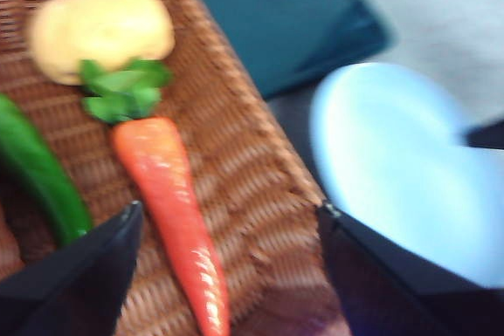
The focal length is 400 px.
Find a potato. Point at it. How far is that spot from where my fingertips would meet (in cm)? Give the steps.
Where the fingertips would meet: at (230, 214), depth ≈ 13.3 cm
Potato: at (103, 24), depth ≈ 24.1 cm
Forward = object depth - fingertip depth = 24.1 - 13.3 = 10.8 cm
Right of the fingertips ≈ -7.7 cm
Down from the fingertips ≈ -9.4 cm
Straight-line distance = √(forward² + right² + down²) = √(10.8² + (-7.7)² + (-9.4)²) = 16.3 cm
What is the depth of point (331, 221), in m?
0.119
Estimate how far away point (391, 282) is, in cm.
8.6
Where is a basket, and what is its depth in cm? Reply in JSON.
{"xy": [242, 161], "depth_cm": 27.3}
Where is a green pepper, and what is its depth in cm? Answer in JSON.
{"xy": [24, 155], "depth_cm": 22.0}
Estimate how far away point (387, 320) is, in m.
0.090
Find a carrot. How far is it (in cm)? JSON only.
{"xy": [170, 208], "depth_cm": 23.6}
